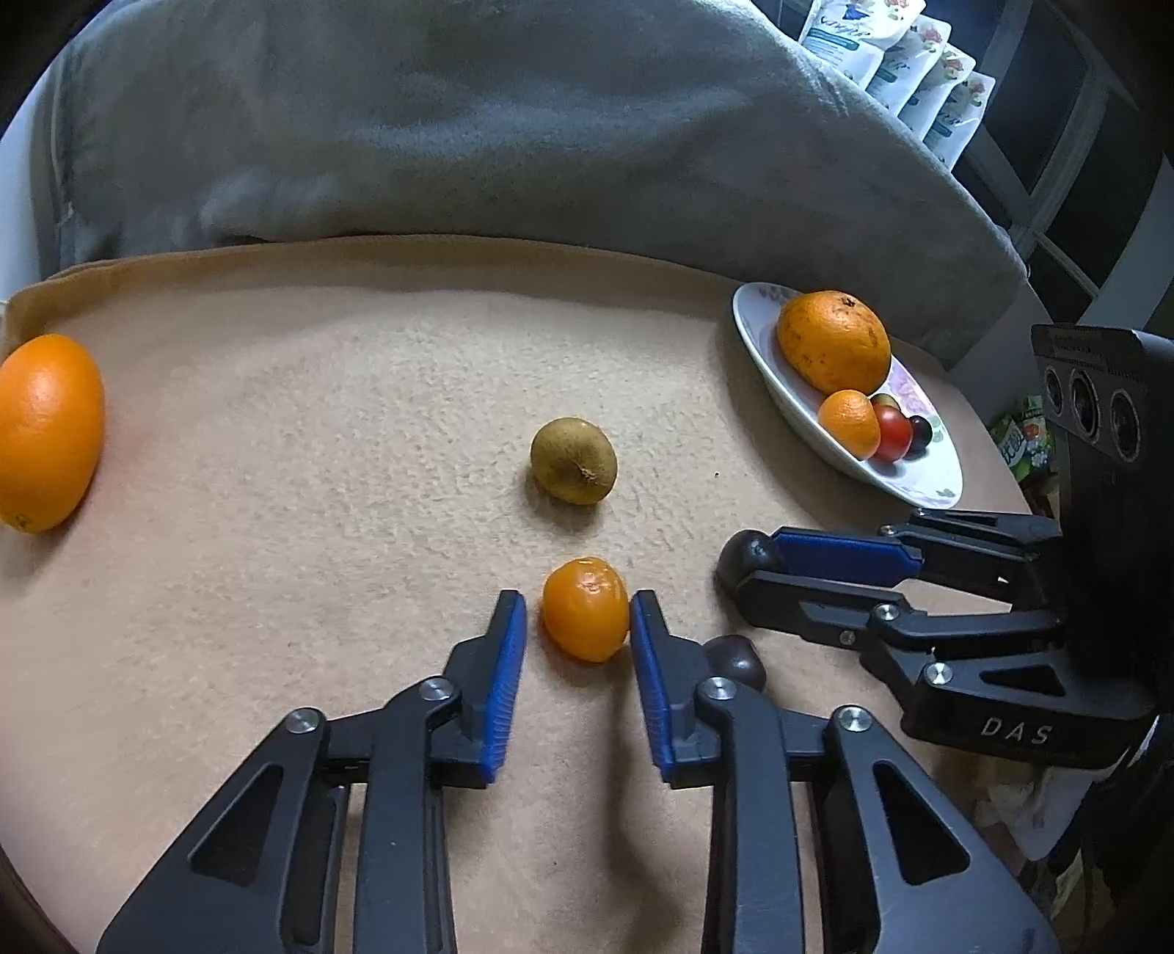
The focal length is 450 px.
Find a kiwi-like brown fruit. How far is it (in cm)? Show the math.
Location: (572, 459)
Edges: (530, 461), (616, 461)
Size in pixels = 616 - 530 = 86 px
Actual size: about 2.7 cm
Distance from the camera = focal length * actual size / size in pixels = 450 * 2.7 / 86 = 14.1 cm
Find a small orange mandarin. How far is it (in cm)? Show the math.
Location: (585, 597)
Edges: (584, 558), (584, 660)
Size in pixels = 660 - 558 = 102 px
Actual size: about 2.8 cm
Distance from the camera = focal length * actual size / size in pixels = 450 * 2.8 / 102 = 12.4 cm
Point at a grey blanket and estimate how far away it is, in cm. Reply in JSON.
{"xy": [674, 130], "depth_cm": 16.3}
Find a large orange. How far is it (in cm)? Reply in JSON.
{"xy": [833, 339], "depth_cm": 20.4}
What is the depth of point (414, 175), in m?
0.156
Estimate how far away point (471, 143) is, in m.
0.150
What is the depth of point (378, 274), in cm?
18.8
